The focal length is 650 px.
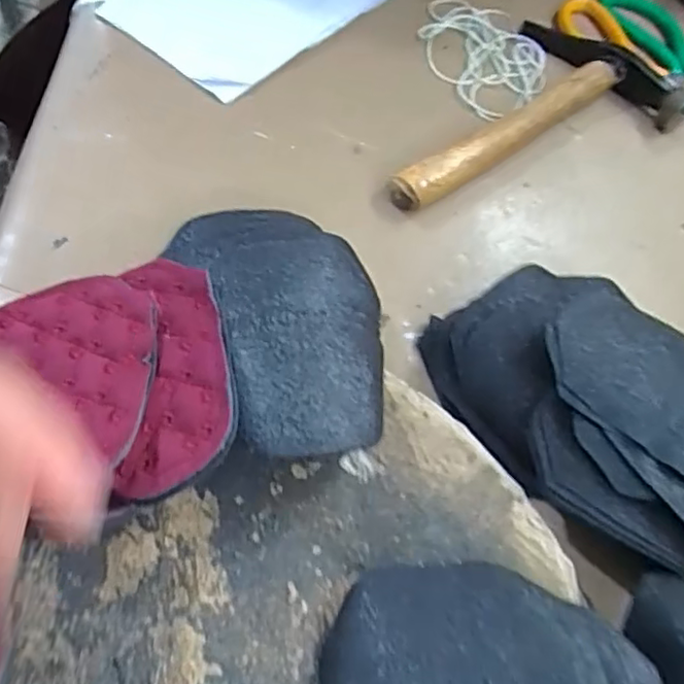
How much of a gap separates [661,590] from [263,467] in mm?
162

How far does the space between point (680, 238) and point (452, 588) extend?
278mm

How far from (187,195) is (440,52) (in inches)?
8.62

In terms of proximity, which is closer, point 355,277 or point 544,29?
point 355,277

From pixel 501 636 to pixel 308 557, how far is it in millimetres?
77

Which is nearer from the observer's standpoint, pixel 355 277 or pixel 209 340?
pixel 209 340

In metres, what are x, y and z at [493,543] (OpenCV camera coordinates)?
(0.063, 0.083, 0.287)

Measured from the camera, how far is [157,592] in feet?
0.834

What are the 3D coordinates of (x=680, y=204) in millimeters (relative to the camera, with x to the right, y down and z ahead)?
(212, -89, 422)

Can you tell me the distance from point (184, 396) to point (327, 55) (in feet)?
0.963

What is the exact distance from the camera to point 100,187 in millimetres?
373

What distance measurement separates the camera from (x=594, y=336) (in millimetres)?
298

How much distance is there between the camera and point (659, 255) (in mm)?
405

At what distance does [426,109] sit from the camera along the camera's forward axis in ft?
1.413

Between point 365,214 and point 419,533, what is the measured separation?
7.32 inches

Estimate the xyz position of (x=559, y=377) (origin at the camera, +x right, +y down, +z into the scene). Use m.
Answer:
(0.093, 0.014, 0.291)

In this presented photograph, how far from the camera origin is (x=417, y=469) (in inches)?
11.78

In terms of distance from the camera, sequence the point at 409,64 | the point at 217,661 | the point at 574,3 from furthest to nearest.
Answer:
the point at 574,3 > the point at 409,64 > the point at 217,661

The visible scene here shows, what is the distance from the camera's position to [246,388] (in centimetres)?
26.2

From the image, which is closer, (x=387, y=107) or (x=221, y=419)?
(x=221, y=419)

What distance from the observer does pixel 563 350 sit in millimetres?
291

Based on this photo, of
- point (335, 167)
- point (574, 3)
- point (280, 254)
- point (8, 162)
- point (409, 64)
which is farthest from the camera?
point (8, 162)

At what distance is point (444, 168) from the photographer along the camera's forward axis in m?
0.385
